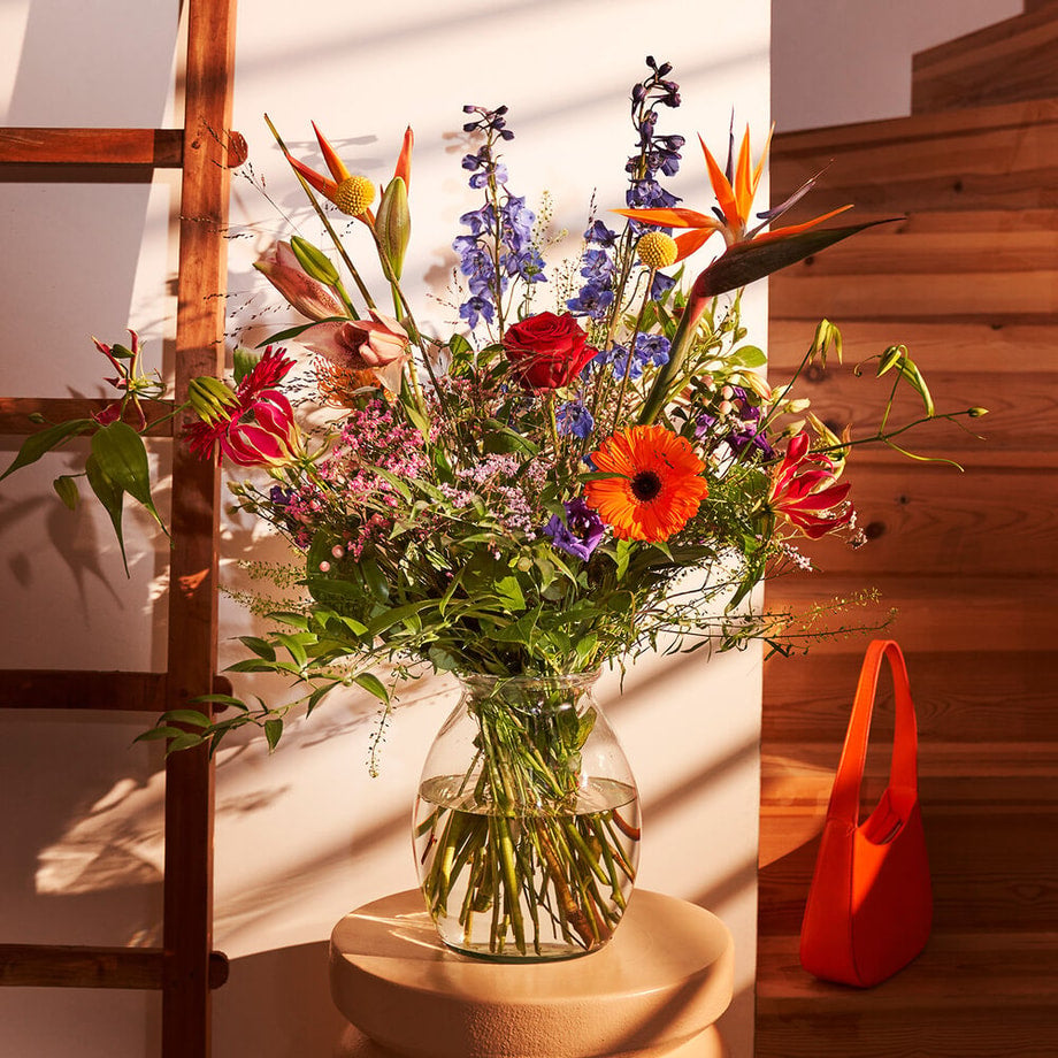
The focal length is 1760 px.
Tell me how far into the scene the orange gerbera daisy at (646, 483) sits, measured from the camera.

4.4 feet

I'd like the distance from the camera to the orange handbag at (869, 850).

6.1 feet

Which object has the greater depth, the purple delphinium flower at (635, 193) or the spot at (1042, 161)?

The spot at (1042, 161)

I'd like to know the distance between the orange handbag at (869, 850) and the purple delphinium flower at (635, 193).

2.6 feet

What's the depth to the spot at (148, 168)?

5.8 feet

For this photo, is the spot at (332, 833) or the glass vase at (527, 820) closer to the camera?

The glass vase at (527, 820)

